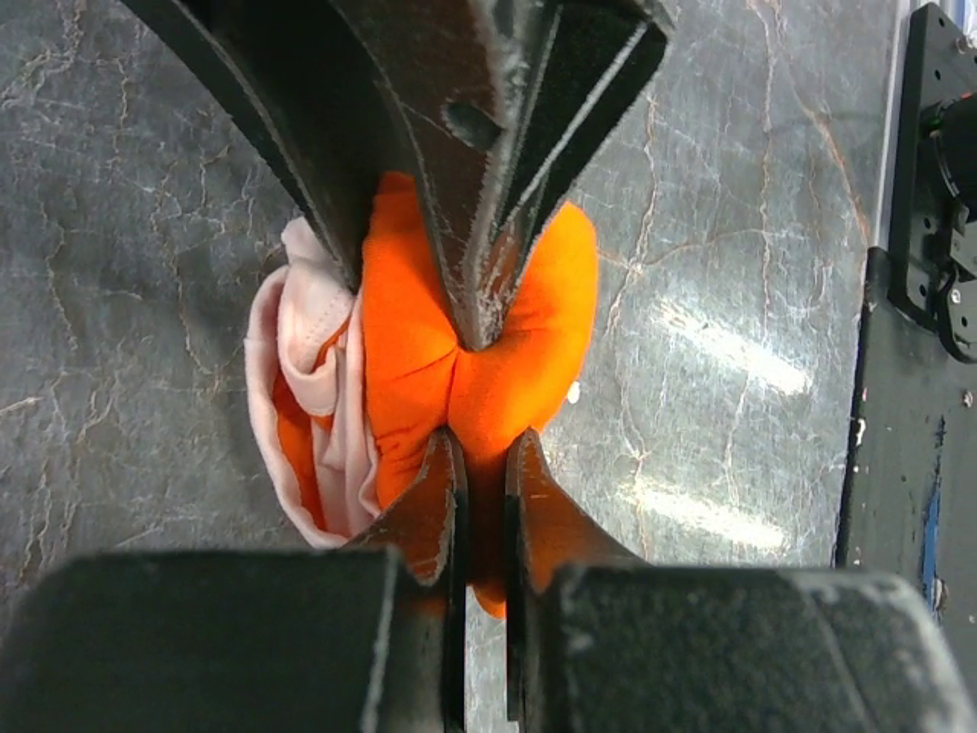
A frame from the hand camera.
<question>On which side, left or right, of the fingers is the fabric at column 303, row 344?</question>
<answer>Left</answer>
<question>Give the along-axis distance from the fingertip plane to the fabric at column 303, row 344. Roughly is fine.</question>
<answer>15 mm</answer>
